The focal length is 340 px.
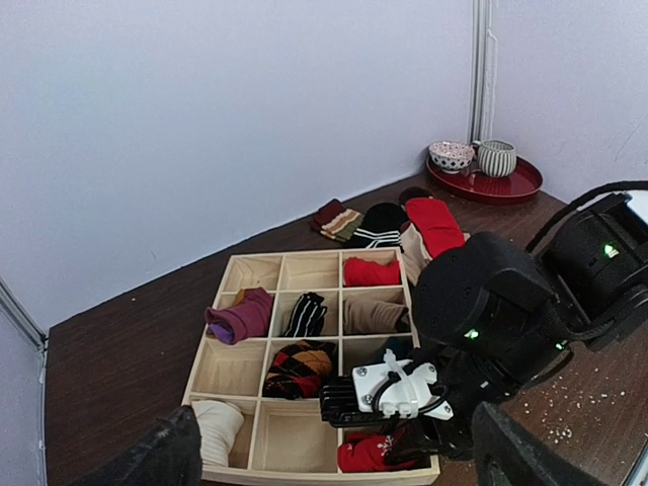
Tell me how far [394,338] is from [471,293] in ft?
0.74

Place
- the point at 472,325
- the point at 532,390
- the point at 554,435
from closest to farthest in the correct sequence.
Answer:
the point at 472,325 → the point at 554,435 → the point at 532,390

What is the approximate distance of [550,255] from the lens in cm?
20.4

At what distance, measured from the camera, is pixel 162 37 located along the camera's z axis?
1.345 ft

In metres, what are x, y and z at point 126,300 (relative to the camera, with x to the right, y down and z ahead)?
(-0.382, 0.087, 0.545)

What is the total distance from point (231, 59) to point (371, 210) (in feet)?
1.27

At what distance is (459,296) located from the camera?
0.578 feet

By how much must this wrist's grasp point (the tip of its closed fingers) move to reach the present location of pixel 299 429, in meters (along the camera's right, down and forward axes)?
(-0.040, 0.149, 0.257)

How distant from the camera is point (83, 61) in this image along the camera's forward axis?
0.36m

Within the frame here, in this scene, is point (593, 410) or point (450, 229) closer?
point (593, 410)

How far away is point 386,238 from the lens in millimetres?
588

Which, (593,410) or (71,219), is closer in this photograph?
(593,410)

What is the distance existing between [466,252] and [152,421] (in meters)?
0.42

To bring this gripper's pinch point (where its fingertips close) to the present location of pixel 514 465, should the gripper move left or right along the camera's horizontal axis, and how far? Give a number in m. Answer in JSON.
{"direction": "right", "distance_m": 0.043}

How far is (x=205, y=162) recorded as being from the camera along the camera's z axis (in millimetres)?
556

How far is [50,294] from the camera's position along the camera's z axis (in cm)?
48.3

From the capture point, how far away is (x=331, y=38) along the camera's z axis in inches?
21.99

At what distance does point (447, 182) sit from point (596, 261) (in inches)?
23.07

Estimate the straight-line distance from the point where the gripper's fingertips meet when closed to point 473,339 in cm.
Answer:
11.0

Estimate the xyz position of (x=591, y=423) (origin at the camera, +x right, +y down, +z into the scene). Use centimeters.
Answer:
(31.4, 20.8, 29.6)

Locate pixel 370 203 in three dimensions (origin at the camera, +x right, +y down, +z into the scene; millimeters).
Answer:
(79, -108, 726)

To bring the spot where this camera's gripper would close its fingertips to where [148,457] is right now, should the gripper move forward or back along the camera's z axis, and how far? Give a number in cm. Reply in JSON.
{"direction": "back", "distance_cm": 3.1}

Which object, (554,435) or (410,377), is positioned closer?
(410,377)

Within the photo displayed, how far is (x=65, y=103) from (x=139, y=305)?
1.192ft

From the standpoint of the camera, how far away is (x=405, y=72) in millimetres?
683

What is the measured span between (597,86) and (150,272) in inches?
40.31

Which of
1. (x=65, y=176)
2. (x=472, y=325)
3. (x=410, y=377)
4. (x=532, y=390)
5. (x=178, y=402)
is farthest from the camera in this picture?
(x=65, y=176)
